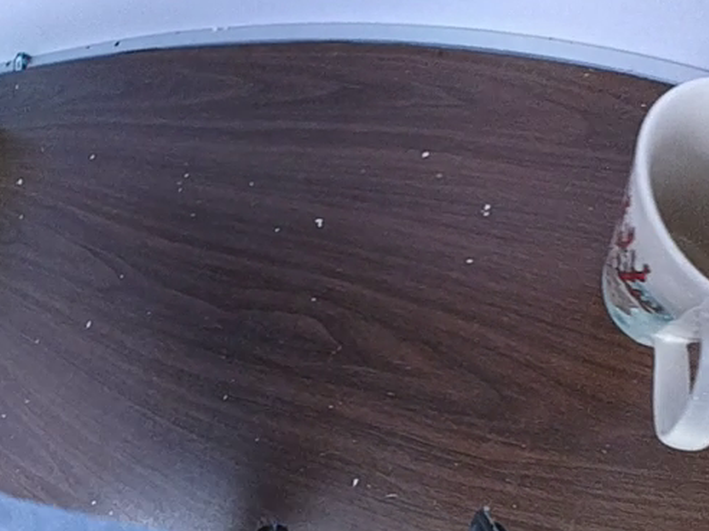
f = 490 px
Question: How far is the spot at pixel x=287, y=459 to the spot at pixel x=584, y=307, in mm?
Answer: 204 mm

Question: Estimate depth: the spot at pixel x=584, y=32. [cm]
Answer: 31 cm

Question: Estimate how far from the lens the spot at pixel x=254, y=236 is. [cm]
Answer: 35 cm

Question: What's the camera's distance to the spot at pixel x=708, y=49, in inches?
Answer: 11 in

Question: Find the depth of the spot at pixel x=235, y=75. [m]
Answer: 0.41 m

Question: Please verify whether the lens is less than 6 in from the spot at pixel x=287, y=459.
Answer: no

